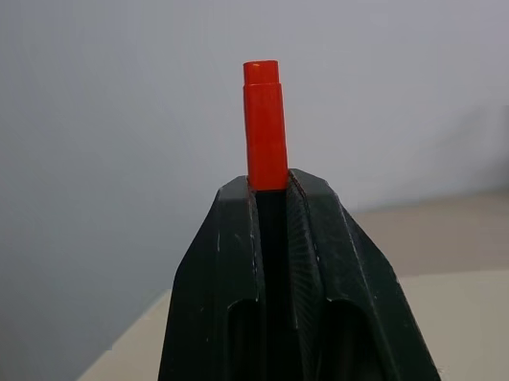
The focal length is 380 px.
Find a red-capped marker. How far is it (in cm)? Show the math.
Position in the image: (264, 124)
Opposite edges: (260, 60), (269, 189)
Apparent size = sqrt((269 - 260)^2 + (189 - 60)^2) = 129 px
True size: about 3.4 cm
Depth = focal length * true size / apparent size = 380 * 3.4 / 129 = 10.0 cm
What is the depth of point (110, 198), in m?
0.790
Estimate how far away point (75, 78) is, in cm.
75.7
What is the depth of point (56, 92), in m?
0.770
